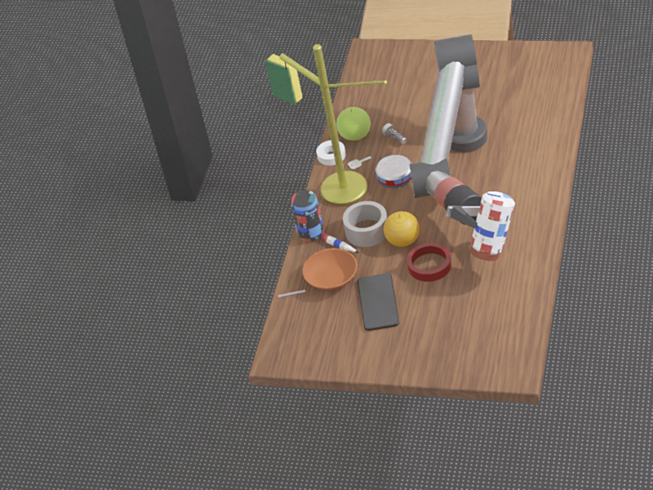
camera proximity the can at (393, 171) vs point (64, 126): the can at (393, 171)
depth margin point (122, 44) over the bolt at (392, 132): 1.95 metres
camera proximity the marker at (337, 242) vs point (165, 50): the marker at (337, 242)
farther item, point (354, 222) vs point (286, 197): point (286, 197)
measured distance the can at (393, 171) to point (468, 151): 0.19 metres
point (468, 151) camera range: 3.91 metres
point (376, 156) camera depth: 3.96 metres
